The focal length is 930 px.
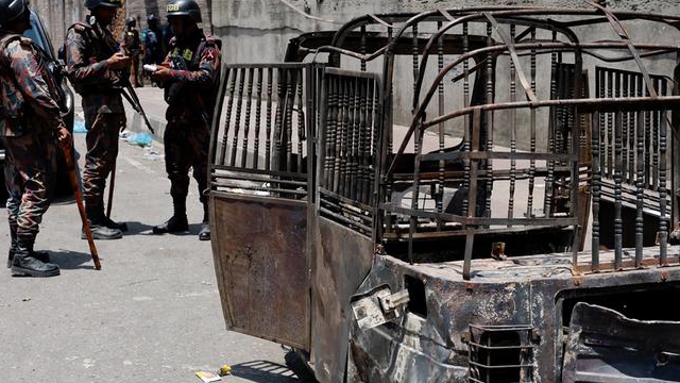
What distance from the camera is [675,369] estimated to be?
2848mm

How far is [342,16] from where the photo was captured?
15.6 m

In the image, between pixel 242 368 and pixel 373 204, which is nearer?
pixel 373 204

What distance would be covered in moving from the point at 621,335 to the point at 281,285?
1.83 metres

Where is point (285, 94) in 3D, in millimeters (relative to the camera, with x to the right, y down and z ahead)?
(-243, -428, 4131)

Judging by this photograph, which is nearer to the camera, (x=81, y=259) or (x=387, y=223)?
(x=387, y=223)

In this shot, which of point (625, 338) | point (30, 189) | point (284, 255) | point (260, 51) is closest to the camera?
point (625, 338)

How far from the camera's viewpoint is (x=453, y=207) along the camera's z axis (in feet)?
14.4

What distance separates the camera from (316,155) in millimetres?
4005

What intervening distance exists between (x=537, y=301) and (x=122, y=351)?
283cm

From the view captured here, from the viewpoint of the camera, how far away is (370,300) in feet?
11.0

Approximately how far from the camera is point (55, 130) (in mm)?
6495

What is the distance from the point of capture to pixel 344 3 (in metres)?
15.4

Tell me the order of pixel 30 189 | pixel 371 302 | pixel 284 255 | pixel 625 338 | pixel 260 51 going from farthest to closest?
1. pixel 260 51
2. pixel 30 189
3. pixel 284 255
4. pixel 371 302
5. pixel 625 338

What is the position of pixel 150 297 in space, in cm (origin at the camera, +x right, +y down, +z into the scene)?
(-125, 69, 605)

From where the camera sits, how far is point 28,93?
250 inches

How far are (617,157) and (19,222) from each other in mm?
4291

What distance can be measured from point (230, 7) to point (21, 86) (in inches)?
554

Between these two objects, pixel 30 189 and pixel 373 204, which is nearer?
pixel 373 204

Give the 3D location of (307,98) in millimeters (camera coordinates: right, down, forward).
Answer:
(-140, -396, 4002)

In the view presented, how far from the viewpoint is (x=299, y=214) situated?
13.5 feet

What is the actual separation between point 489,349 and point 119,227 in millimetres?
5721

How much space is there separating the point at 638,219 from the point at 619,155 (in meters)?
0.99
